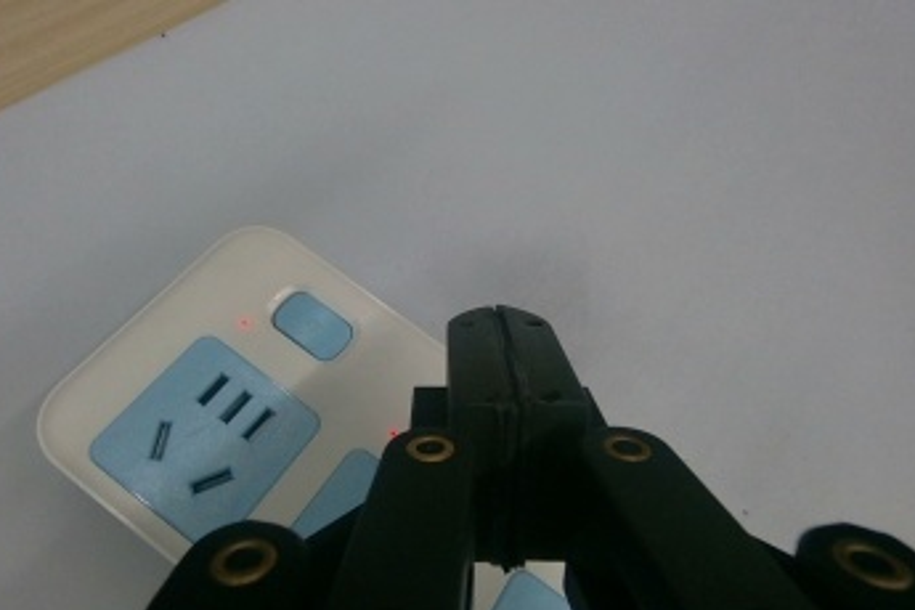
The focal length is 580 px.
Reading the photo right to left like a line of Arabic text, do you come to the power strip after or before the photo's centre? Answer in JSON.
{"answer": "after"}
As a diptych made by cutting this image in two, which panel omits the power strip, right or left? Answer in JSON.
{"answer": "right"}
